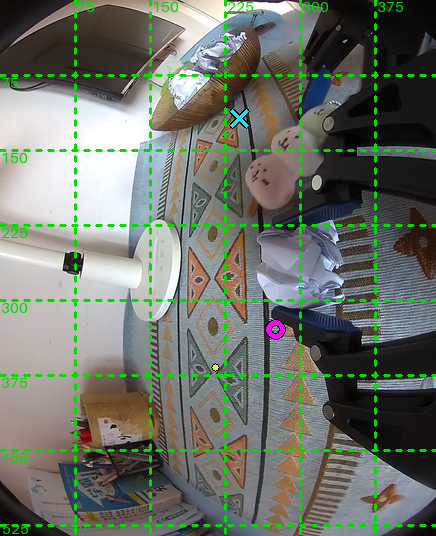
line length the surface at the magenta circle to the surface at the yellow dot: 0.08 m
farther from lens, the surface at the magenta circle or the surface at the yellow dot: The surface at the yellow dot
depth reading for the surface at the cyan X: 0.23 m
